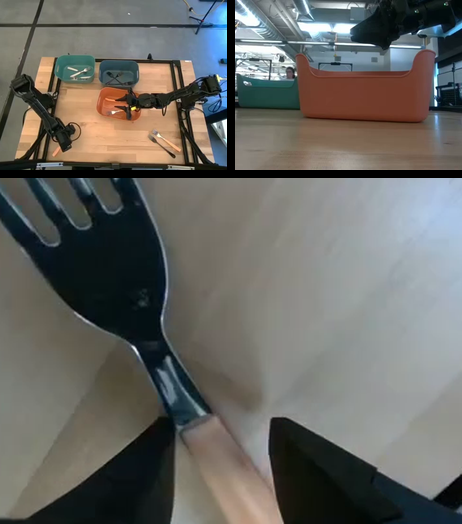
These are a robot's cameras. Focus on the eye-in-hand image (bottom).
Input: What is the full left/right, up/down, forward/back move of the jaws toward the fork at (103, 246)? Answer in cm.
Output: 2.5 centimetres to the left, 4.8 centimetres up, 1.2 centimetres back
